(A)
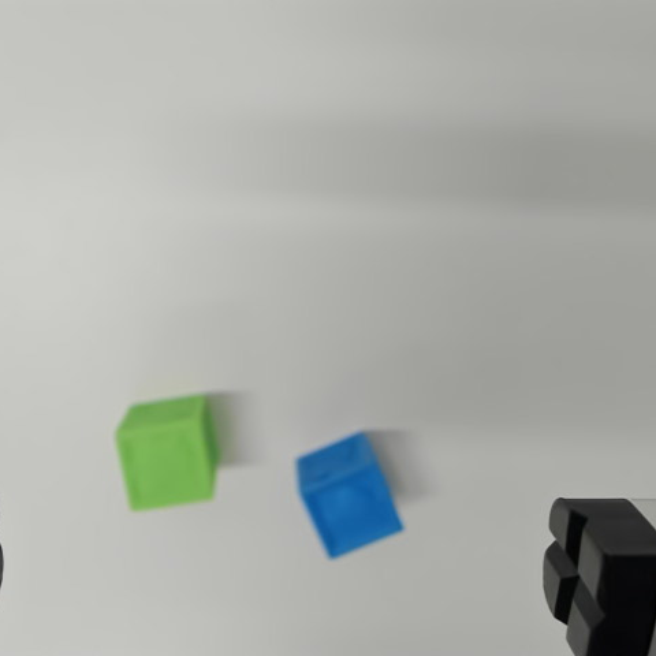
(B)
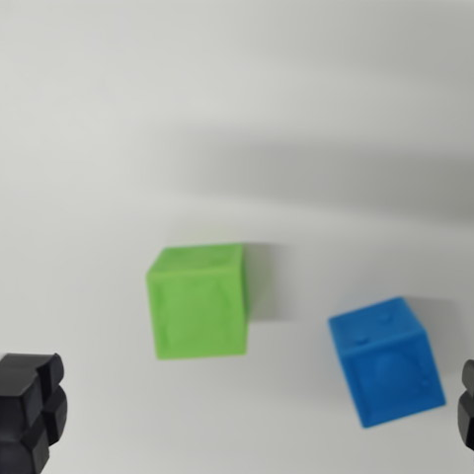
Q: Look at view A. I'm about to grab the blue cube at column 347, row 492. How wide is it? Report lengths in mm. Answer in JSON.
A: {"estimate_mm": 56}
